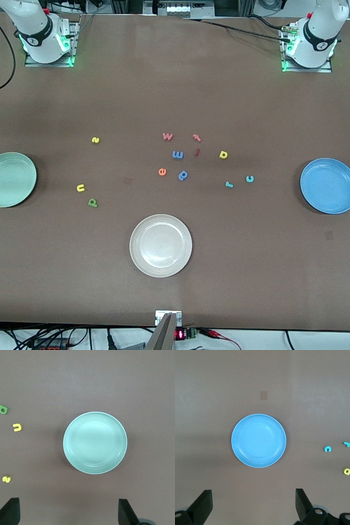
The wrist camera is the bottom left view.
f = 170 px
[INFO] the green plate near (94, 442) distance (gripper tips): 38.2 cm
